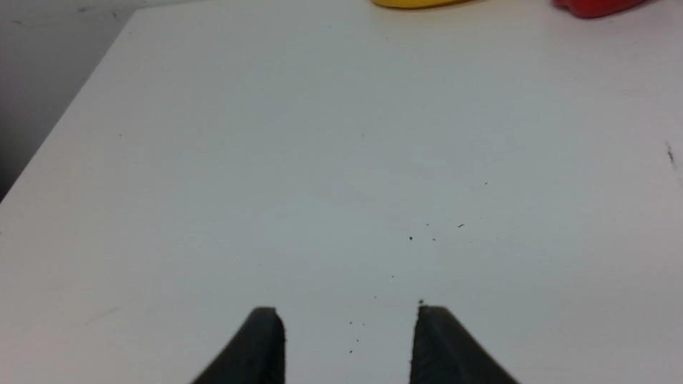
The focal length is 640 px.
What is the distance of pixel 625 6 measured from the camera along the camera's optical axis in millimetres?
422

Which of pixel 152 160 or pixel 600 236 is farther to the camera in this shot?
pixel 152 160

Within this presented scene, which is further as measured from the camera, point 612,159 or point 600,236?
point 612,159

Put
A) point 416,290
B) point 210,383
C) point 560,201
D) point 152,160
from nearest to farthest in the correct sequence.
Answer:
point 210,383
point 416,290
point 560,201
point 152,160

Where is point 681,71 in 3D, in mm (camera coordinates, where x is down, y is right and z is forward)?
(-69, 195, 374)

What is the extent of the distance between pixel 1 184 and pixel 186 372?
0.582 meters

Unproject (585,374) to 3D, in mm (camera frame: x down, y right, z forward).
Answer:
(70, 93, 248)

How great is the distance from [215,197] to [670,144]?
0.796 feet

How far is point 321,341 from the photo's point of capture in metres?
0.280

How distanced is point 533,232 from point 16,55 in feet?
1.752

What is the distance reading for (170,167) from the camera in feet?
1.284

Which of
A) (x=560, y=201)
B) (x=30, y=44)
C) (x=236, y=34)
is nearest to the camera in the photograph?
(x=560, y=201)

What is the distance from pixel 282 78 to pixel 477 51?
13.2cm

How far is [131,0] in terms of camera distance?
56.8 centimetres

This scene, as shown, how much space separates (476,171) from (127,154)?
0.220 m

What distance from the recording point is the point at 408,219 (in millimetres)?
325

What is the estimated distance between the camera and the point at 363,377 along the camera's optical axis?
10.35 inches

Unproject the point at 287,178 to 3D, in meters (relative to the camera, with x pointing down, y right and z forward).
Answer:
(-0.008, -0.031, 0.365)

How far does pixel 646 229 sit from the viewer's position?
0.967 ft

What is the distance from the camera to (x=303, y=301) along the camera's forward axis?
0.298m

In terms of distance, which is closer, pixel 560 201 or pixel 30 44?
pixel 560 201

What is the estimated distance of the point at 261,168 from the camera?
37.6 centimetres

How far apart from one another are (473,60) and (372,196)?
136 millimetres
